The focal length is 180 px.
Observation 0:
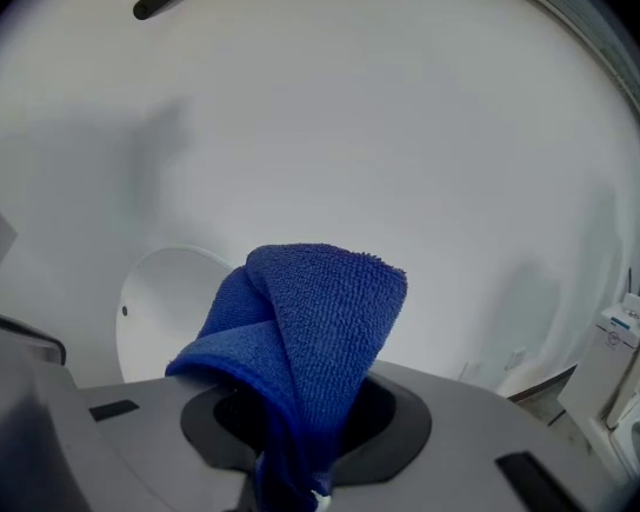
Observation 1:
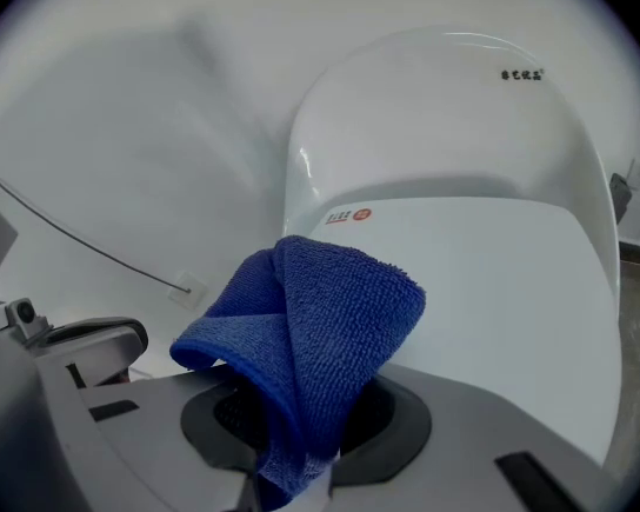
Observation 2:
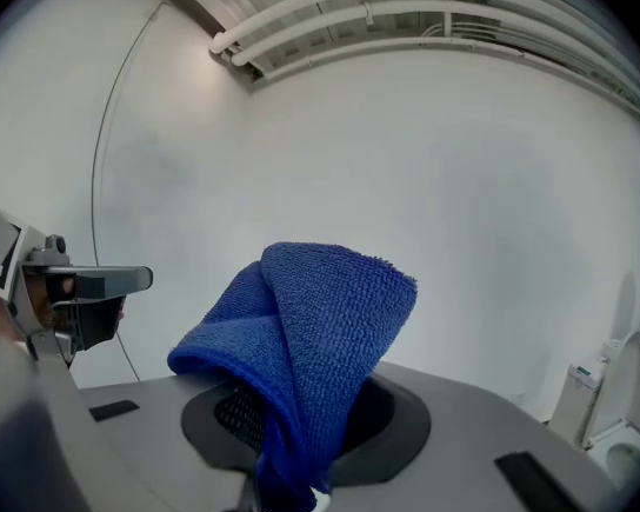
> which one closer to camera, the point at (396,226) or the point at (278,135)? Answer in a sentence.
Of the point at (278,135) and the point at (396,226), the one nearer the lens is the point at (396,226).
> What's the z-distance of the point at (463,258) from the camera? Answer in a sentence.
Relative to the camera, the point at (463,258) sits at a depth of 667 mm.
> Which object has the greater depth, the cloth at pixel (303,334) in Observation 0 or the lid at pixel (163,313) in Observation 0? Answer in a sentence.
Between the cloth at pixel (303,334) in Observation 0 and the lid at pixel (163,313) in Observation 0, the more distant from the lens is the lid.
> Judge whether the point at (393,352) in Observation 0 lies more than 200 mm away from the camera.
Yep.
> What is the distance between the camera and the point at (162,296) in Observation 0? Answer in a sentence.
From the lens, the point at (162,296) in Observation 0 is about 188 mm away.
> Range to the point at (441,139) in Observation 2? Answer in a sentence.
The photo places the point at (441,139) in Observation 2 at a depth of 702 mm.
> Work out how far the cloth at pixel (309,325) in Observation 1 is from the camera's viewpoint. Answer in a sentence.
Along the camera's viewing axis, the cloth at pixel (309,325) in Observation 1 is 68 mm out.
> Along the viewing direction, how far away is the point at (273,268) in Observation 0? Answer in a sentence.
The depth of the point at (273,268) in Observation 0 is 95 mm.
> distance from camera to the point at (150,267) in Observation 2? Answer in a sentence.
Along the camera's viewing axis, the point at (150,267) in Observation 2 is 478 mm out.
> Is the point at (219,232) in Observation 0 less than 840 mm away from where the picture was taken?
Yep.
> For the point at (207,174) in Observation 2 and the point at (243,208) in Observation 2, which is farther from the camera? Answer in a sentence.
Measured from the camera, the farther of the point at (207,174) in Observation 2 and the point at (243,208) in Observation 2 is the point at (243,208) in Observation 2.
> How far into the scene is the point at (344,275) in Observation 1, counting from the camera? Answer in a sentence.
The estimated depth of the point at (344,275) in Observation 1 from the camera is 73 mm.
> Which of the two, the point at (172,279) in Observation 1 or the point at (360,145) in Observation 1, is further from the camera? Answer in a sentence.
Of the point at (172,279) in Observation 1 and the point at (360,145) in Observation 1, the camera is farther from the point at (172,279) in Observation 1.
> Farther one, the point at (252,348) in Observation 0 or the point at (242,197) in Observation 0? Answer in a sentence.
In terms of distance to the camera, between the point at (252,348) in Observation 0 and the point at (242,197) in Observation 0 the larger belongs to the point at (242,197) in Observation 0.
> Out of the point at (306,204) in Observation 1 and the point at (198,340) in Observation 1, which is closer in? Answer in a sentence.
Between the point at (306,204) in Observation 1 and the point at (198,340) in Observation 1, the lens is nearest to the point at (198,340) in Observation 1.
